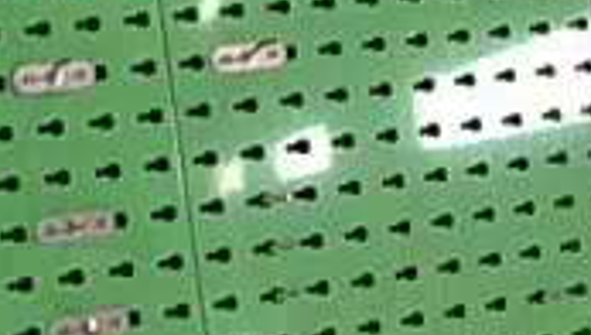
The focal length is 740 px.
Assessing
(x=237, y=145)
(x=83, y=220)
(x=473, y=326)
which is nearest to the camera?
(x=83, y=220)

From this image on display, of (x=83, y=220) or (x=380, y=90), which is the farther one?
(x=380, y=90)

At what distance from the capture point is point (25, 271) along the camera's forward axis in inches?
27.33

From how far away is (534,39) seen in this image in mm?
865

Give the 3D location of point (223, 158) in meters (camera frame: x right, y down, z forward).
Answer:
(-0.075, -0.008, 0.758)

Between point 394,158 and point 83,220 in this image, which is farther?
point 394,158

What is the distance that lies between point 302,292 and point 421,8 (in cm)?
33.5

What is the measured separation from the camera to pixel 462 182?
828 mm

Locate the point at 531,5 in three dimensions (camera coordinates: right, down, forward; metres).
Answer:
(0.261, -0.181, 0.867)

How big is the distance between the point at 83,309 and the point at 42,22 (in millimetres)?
289

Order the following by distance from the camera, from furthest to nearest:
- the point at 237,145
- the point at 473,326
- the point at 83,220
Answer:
1. the point at 473,326
2. the point at 237,145
3. the point at 83,220

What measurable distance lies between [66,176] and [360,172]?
30.7cm

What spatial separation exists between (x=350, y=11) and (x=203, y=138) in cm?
21.2

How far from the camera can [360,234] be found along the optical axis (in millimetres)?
812

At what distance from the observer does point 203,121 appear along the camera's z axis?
755mm

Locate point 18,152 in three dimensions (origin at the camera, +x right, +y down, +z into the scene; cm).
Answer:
(-27.3, -1.5, 70.3)

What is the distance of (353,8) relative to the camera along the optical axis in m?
0.810

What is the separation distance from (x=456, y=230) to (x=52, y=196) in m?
0.429

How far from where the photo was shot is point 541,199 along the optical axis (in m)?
0.853

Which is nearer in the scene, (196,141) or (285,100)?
(196,141)

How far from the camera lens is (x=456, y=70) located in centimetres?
83.7

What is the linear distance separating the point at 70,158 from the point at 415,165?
0.364 m

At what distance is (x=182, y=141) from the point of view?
2.454ft
